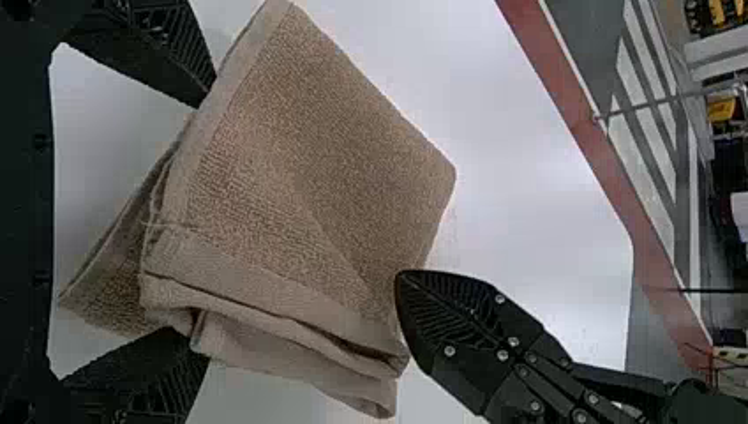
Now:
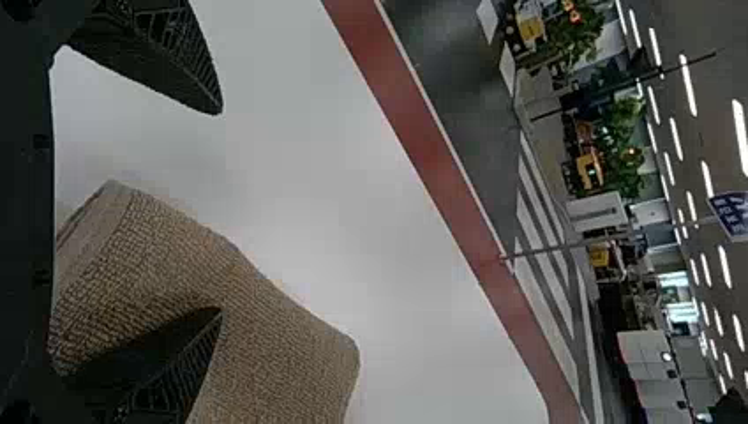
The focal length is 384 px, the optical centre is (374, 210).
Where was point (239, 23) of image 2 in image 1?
out of view
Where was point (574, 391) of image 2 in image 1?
[668, 253]
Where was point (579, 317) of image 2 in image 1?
[685, 180]
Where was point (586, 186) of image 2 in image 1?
[717, 20]
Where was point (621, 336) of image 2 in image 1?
[735, 197]
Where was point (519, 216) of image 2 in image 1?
[619, 69]
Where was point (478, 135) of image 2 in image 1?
out of view
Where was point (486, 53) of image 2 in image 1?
out of view
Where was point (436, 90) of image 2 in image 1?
out of view
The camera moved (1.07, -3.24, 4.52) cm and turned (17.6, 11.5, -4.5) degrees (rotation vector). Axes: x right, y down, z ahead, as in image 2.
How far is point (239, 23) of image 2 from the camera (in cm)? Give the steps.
In image 1: out of view, so can't triangulate
Estimated depth ≈ 30.7 cm
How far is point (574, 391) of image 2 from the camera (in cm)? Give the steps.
In image 1: (668, 253)
Lens distortion: small
Corrected for the turn = (668, 253) rotated by (-17.6, -11.5, 4.5) degrees = (572, 387)
Shift in y = 387 − 391 = -4 px, too small to triangulate
Estimated depth ≈ 440.9 cm
